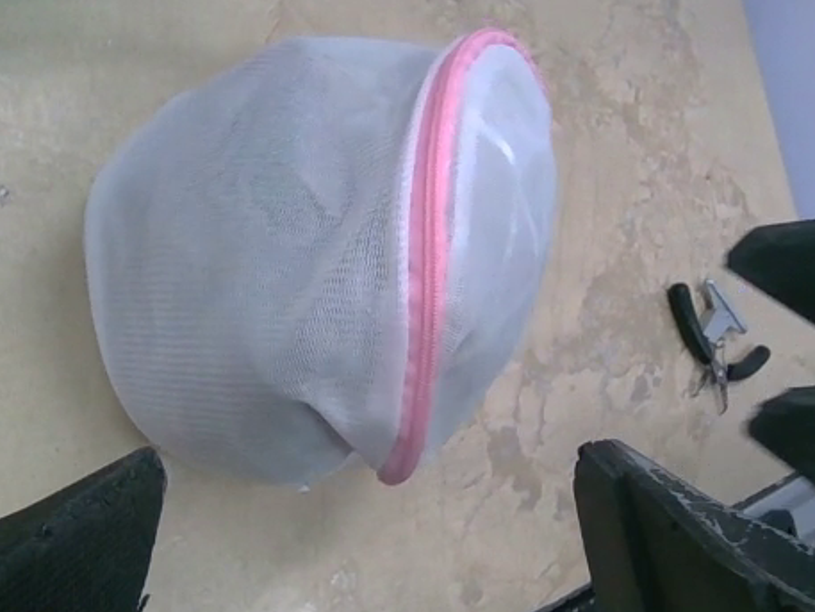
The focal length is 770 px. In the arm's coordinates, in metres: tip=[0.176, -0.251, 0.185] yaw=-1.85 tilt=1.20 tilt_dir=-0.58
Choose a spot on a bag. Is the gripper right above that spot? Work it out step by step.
Bag: at (318, 213)
Going straight down, the gripper lands at: (109, 496)
Error right in the picture ≈ 0.008 m
Error up in the picture ≈ 0.068 m
Picture right, in the arm's axes = (cos(yaw), sin(yaw)) = (cos(-1.85), sin(-1.85)) = (-0.276, -0.961)
Picture up, in the arm's axes = (-sin(yaw), cos(yaw)) = (0.961, -0.276)
Move = error right * picture right + error up * picture up = 0.008 * (-0.276, -0.961) + 0.068 * (0.961, -0.276) = (0.063, -0.026) m
New position = tip + move = (0.176, -0.251) + (0.063, -0.026) = (0.239, -0.277) m
Distance to move = sqrt(0.063^2 + (-0.026)^2) = 0.068 m
Lined up (within 0.02 m)? 0.068 >= 0.02, so no
